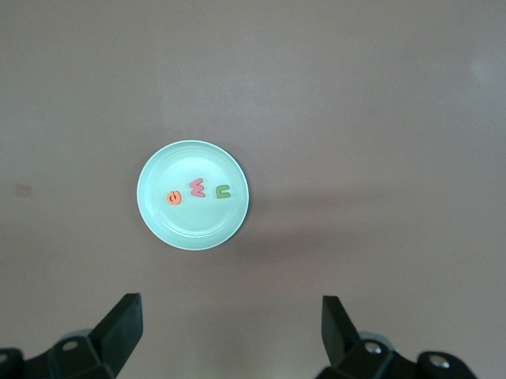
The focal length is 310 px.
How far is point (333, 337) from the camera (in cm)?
12.7
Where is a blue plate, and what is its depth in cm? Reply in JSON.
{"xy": [192, 185], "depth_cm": 55.6}
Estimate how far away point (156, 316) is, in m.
0.602
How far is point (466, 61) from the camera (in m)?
0.519
